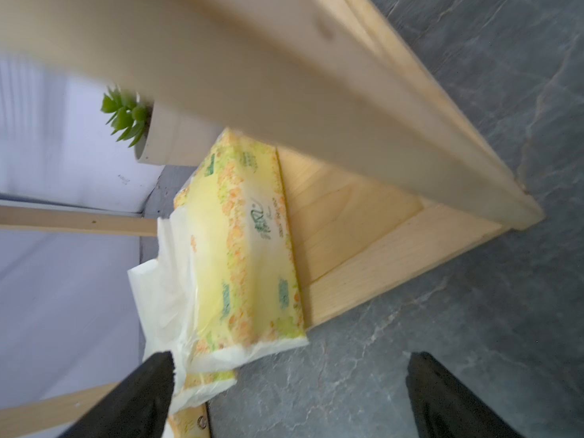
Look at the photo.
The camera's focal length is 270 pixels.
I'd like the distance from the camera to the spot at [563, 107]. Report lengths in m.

0.098 metres

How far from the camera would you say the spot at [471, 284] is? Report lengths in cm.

11.4 centimetres

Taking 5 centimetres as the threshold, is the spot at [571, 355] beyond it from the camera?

yes

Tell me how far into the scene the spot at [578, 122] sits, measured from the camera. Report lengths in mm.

95 millimetres

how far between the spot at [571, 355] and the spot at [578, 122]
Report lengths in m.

0.075 metres

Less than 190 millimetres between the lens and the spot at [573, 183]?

yes

